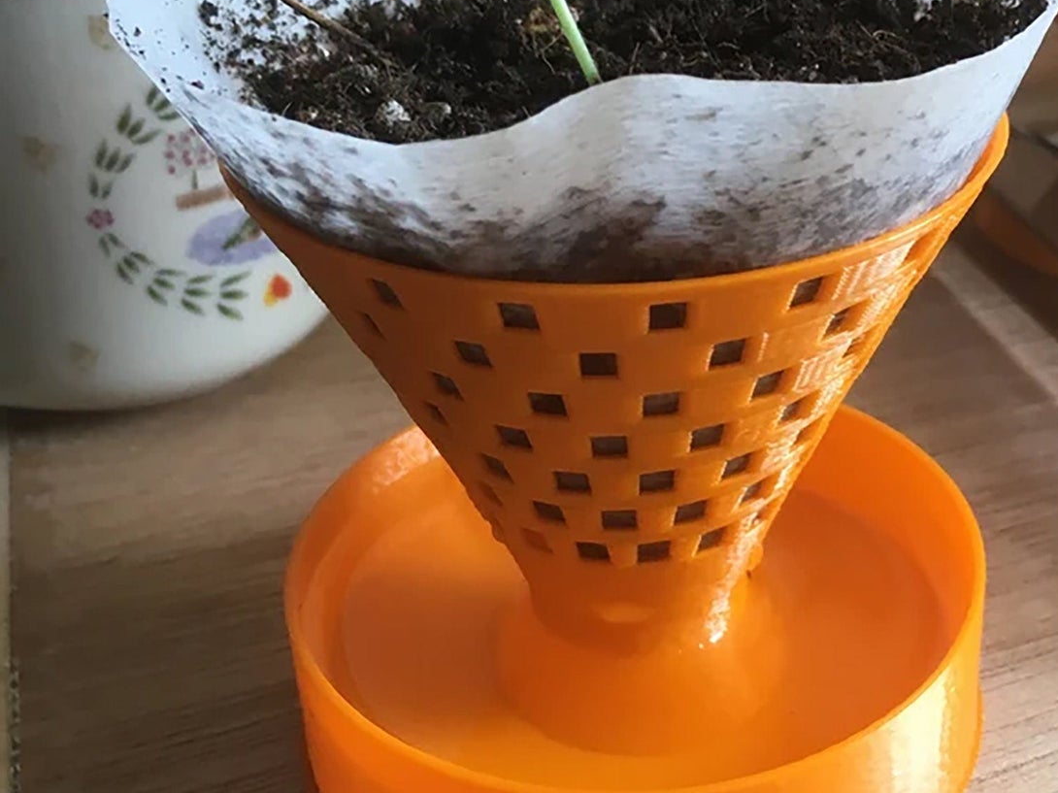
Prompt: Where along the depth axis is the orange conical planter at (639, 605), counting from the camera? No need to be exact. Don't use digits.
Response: Thirty-four centimetres.

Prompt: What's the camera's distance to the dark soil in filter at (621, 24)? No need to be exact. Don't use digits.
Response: Thirty-two centimetres.

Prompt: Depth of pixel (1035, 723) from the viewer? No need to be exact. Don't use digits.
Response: Thirty-five centimetres.

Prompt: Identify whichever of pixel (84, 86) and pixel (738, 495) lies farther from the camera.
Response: Pixel (84, 86).

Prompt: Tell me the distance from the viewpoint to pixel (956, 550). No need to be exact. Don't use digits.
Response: Thirty-six centimetres.

